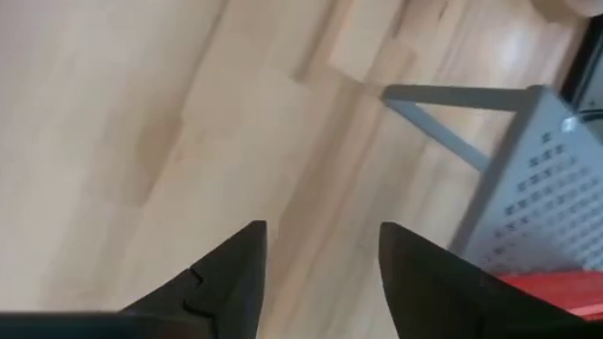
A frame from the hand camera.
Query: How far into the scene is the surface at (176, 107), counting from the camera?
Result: 28.3 cm.
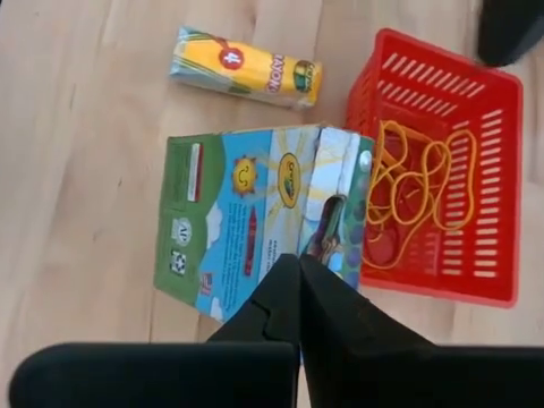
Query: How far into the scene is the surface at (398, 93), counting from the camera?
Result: 27.0 cm.
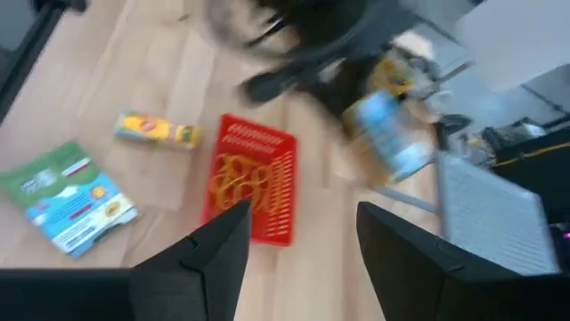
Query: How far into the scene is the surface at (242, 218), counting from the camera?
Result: 8.8 cm.
